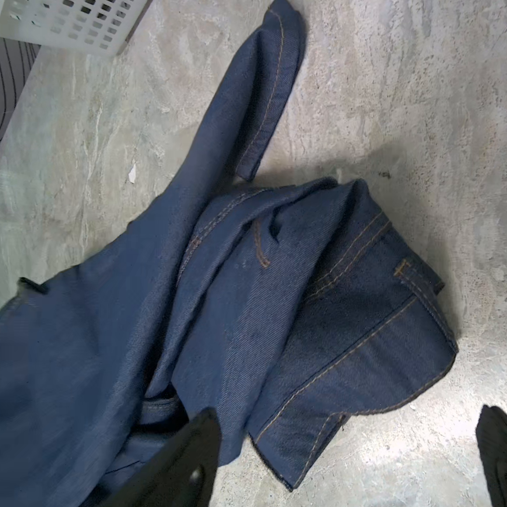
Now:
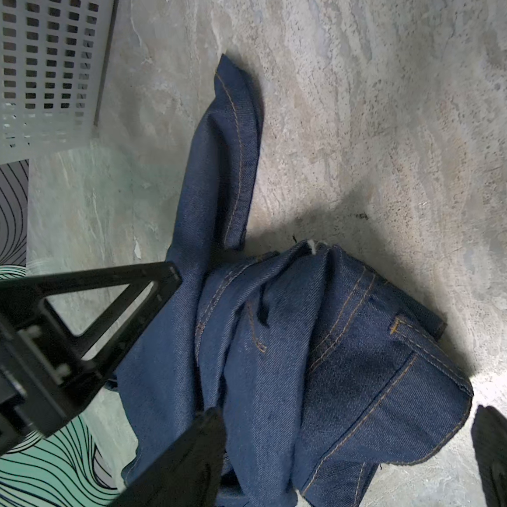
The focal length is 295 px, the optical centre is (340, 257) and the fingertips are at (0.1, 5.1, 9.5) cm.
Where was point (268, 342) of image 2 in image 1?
[273, 257]
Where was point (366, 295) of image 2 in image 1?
[379, 233]
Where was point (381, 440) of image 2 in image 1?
[362, 378]
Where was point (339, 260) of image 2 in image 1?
[363, 193]
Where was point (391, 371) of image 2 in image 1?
[388, 310]
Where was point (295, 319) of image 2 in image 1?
[308, 237]
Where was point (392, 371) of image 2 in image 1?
[389, 310]
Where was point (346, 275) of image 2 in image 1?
[366, 209]
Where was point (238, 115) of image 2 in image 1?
[284, 43]
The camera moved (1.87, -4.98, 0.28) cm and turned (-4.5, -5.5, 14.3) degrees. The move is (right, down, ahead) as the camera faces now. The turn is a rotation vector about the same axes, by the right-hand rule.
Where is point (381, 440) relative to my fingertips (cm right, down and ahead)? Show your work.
Same point in image 1: (362, 378)
Lens distortion: small
With the camera's turn undone = (362, 378) rotated by (4.5, 5.5, -14.3) degrees = (416, 341)
Shift in y = 341 - 440 = -99 px
Pixels from centre = 341 - 257 = 84 px
Depth = (focal length * move down - pixels from centre * move ahead) / shift = (295 * (-4.98) - 84 * 0.28) / (-99) = (-1469.1 - 23.52) / (-99) = -1492.62 / (-99) = 15.1 cm
Right of the camera: about 2.1 cm
Down from the camera: about 8.8 cm
From the fingertips = (right, down, depth) - fingertips = (2.1, 8.8, 15.1) - (0.1, 5.1, 9.5) = (2.0, 3.7, 5.6) cm
Would closing now pinch that exact spot? no
